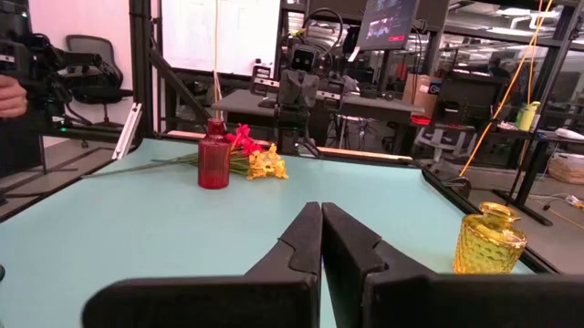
Would shifting the yellow vase @ <491, 241> a little to the right in the picture bring it closer to the red vase @ <213, 145> there?
A: no
B: yes
Answer: A: no
Pushing a blind up over this picture from the bottom, which disappears first: the yellow vase @ <491, 241> or the red vase @ <213, 145>?
A: the yellow vase
B: the red vase
Answer: A: the yellow vase
If the red vase @ <213, 145> drifted to the right in the image, would it gain clearance from the yellow vase @ <491, 241>?
A: yes
B: no
Answer: B: no
